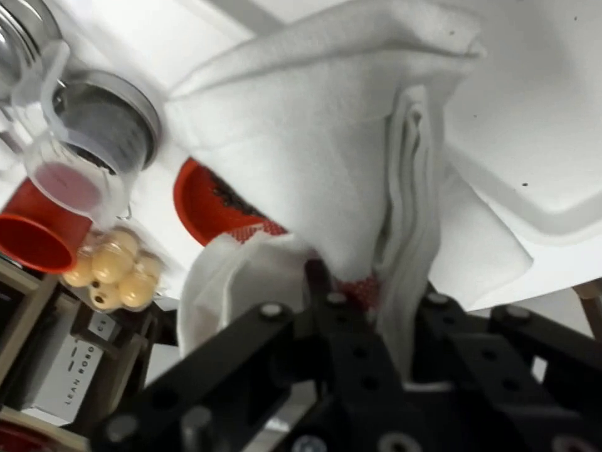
In the real scene, the soft white cloth towel located at (335, 151) and the surface at (290, 310) are separated by 0.05 meters, point to point.
In this image, the depth of the surface at (550, 256) is roughly 0.45 meters.
Along the camera's viewing axis, the soft white cloth towel located at (335, 151) is 0.14 meters out.
